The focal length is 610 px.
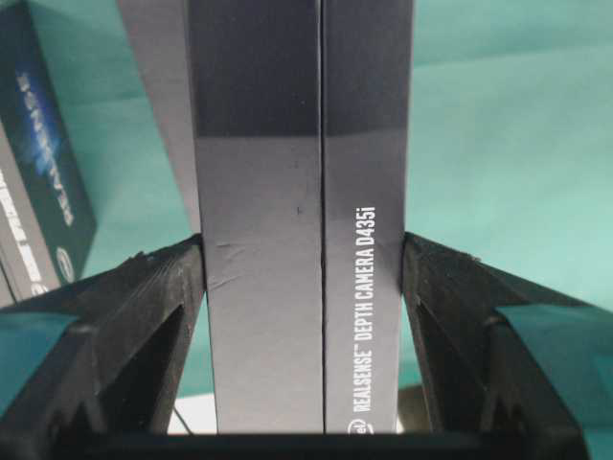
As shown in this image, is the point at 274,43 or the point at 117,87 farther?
the point at 117,87

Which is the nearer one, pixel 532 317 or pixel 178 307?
pixel 532 317

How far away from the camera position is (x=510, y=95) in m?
0.372

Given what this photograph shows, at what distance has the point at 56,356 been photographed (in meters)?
0.093

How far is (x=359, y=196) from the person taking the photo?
6.05 inches

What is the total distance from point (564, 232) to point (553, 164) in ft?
0.180

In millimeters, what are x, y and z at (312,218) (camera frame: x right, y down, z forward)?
(4, -2, 155)

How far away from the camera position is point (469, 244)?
16.47 inches

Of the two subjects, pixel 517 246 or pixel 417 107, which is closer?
pixel 417 107

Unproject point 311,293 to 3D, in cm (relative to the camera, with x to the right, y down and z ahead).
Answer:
(0.4, 1.8, 16.1)

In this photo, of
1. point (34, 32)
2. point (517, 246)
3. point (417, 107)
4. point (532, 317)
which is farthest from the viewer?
point (517, 246)

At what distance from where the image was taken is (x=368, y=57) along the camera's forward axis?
0.143 m

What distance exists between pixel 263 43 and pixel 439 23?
23.5 centimetres

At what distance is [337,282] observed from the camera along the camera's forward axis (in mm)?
161

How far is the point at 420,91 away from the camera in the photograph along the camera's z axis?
363 millimetres

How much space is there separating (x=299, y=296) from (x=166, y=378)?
0.041 metres

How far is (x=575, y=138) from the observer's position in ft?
1.280

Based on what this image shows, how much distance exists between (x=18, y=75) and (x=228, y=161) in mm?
194

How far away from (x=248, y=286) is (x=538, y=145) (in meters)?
0.292

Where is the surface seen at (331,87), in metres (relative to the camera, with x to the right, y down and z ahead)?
(0.008, -0.033, 0.145)

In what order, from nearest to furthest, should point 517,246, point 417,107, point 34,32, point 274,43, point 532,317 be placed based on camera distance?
point 532,317 < point 274,43 < point 34,32 < point 417,107 < point 517,246

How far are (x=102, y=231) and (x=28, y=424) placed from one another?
0.319 meters

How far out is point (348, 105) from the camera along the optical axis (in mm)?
146
